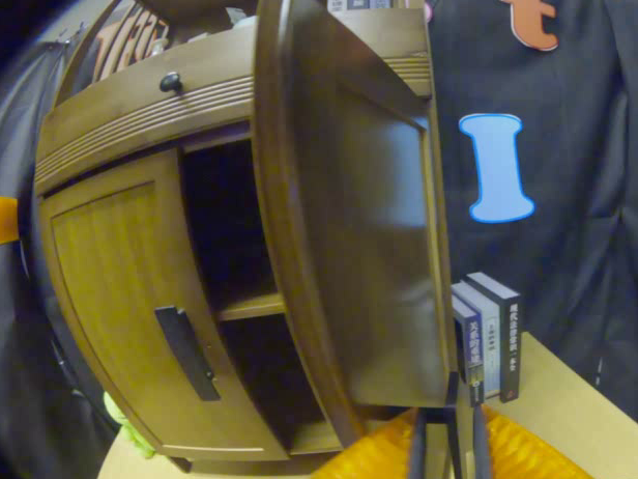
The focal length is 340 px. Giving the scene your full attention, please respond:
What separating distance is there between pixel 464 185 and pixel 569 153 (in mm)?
264

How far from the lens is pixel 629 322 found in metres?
0.509

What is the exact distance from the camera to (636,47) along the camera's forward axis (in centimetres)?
43.2

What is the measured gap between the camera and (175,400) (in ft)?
1.116

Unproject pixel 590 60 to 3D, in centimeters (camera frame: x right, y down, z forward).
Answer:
(60.0, -55.8, 52.0)

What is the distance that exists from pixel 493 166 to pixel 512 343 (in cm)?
38.1

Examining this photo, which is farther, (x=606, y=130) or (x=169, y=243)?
(x=606, y=130)

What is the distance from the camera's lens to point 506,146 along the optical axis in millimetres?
554

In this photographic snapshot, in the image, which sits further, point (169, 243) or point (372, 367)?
point (169, 243)

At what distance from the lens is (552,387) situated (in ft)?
1.348

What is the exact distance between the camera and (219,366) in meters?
0.339

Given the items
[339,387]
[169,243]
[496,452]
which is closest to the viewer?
[496,452]

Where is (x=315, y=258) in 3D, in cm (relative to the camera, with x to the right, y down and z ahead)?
(-0.1, 0.7, 11.1)

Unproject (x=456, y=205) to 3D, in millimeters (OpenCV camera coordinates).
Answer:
(263, -79, 606)

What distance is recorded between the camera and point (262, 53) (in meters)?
0.098

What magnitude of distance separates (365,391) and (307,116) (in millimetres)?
122

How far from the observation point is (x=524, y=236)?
59.1cm

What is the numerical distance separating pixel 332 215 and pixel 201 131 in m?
0.232

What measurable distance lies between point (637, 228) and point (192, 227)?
0.841 m

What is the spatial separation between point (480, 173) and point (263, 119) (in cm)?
57.8

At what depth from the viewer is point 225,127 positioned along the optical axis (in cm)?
29.0

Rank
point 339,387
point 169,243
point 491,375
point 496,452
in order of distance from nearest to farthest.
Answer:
point 496,452 < point 339,387 < point 169,243 < point 491,375

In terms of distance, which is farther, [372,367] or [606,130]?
[606,130]
